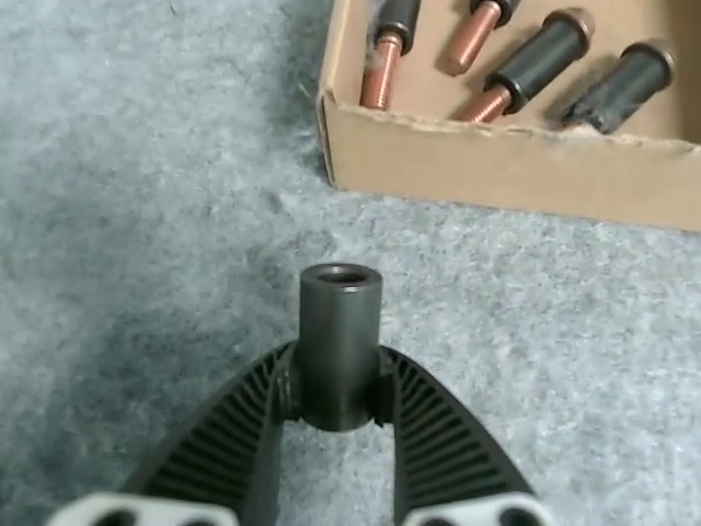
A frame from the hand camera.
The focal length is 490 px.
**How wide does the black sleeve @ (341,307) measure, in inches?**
About 0.7 inches.

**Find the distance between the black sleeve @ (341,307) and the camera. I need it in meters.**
The black sleeve @ (341,307) sits about 0.104 meters away.

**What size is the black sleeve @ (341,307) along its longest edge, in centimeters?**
Roughly 3.9 centimeters at its longest.

